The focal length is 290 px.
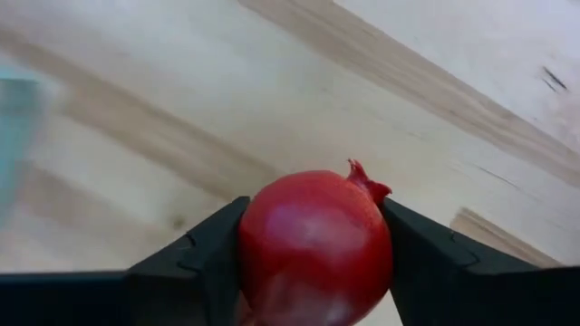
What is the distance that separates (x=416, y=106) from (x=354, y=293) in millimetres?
84

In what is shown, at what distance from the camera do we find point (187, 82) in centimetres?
13.0

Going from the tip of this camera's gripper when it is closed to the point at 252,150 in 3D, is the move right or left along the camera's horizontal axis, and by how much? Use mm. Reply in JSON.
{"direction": "left", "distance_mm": 27}

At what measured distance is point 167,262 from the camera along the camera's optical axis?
61mm

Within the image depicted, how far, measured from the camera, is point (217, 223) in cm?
8.1

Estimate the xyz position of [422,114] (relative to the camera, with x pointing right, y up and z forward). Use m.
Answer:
(0.057, 0.020, 0.125)

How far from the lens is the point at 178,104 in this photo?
13.2 centimetres

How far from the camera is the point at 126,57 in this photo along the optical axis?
0.129 m

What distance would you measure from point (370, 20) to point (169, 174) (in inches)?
4.42

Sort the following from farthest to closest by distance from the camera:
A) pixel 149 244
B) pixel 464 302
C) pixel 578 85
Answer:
pixel 149 244 > pixel 578 85 > pixel 464 302

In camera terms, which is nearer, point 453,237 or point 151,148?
point 453,237

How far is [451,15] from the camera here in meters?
0.115

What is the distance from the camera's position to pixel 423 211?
0.445 ft

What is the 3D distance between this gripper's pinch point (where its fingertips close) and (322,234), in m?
0.032

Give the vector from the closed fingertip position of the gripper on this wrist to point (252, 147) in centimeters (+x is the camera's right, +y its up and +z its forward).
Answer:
(-2.7, 2.5, 2.5)

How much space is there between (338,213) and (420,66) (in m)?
0.078

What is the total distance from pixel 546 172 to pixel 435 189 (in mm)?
47

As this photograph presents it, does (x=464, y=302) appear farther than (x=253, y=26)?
No

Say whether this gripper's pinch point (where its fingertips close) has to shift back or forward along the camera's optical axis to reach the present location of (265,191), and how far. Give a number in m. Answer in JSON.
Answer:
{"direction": "back", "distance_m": 0.020}

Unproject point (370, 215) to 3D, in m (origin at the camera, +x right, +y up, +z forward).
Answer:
(0.023, -0.015, 0.083)

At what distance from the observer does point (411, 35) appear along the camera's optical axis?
0.118m

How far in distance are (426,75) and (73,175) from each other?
0.560 ft

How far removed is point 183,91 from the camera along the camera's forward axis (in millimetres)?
131

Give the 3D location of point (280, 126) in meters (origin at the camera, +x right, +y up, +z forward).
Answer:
(-0.003, 0.015, 0.131)

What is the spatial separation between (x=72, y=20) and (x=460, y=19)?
163 millimetres

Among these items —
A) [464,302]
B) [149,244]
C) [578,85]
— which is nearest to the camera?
[464,302]

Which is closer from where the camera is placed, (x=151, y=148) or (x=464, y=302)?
(x=464, y=302)
